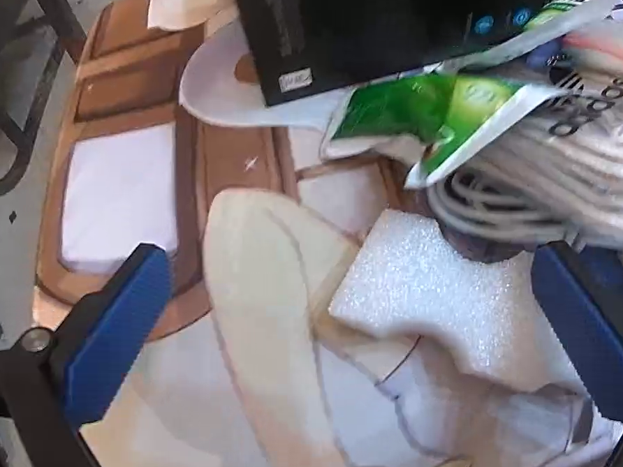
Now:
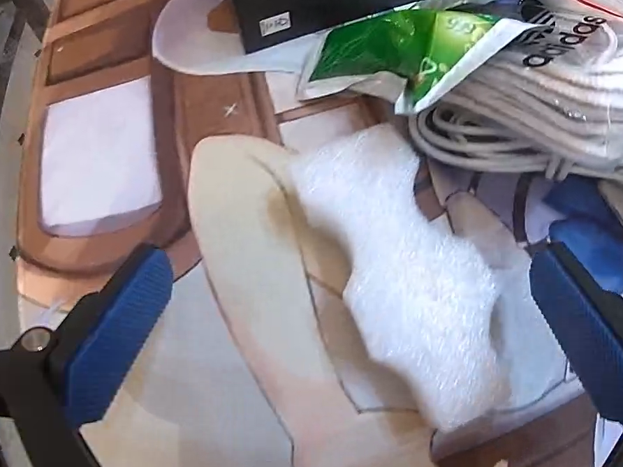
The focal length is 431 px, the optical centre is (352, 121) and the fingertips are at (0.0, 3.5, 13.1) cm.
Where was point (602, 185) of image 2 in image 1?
[622, 256]
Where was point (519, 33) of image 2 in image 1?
[544, 99]
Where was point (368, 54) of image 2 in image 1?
[388, 116]
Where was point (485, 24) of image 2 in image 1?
[507, 91]
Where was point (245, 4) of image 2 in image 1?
[265, 59]
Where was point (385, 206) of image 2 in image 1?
[396, 266]
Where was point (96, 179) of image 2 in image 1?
[115, 221]
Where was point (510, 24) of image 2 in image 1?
[535, 90]
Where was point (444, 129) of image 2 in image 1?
[463, 195]
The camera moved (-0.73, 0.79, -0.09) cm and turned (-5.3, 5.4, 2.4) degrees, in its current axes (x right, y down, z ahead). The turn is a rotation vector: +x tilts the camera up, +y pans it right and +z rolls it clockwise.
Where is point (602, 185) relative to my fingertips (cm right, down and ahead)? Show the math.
In image 1: (622, 256)
Lens distortion: too large to triangulate
Depth ≈ 14.4 cm
Right of the camera ≈ 9.6 cm
Down from the camera ≈ 2.4 cm
From the fingertips = (right, down, depth) - fingertips = (9.6, 2.4, 14.4) - (0.0, 3.5, 13.1) = (9.6, -1.1, 1.3) cm
Between the fingers? no
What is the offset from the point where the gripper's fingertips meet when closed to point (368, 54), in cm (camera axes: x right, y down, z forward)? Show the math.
In image 1: (388, 116)
Lens distortion: small
Corrected for the turn = (388, 116) rotated by (5.3, -5.4, -2.4) degrees = (346, 75)
Shift in x = 346 - 368 = -22 px
Pixels from centre = 346 - 352 = -6 px
Depth = (focal length * move right - pixels from centre * move ahead) / shift = (431 * (-0.73) - (-6) * (-0.09)) / (-22) = (-314.63 - 0.54) / (-22) = -315.17 / (-22) = 14.3 cm
Right of the camera = (x - centre x) * depth / focal length = (368 - 352) * 14.3 / 431 = 0.5 cm
Down from the camera = (y - centre y) * depth / focal length = (54 - 121) * 14.3 / 431 = -2.2 cm
From the fingertips = (right, down, depth) - fingertips = (0.5, -2.2, 14.3) - (0.0, 3.5, 13.1) = (0.5, -5.7, 1.2) cm
Between the fingers? no
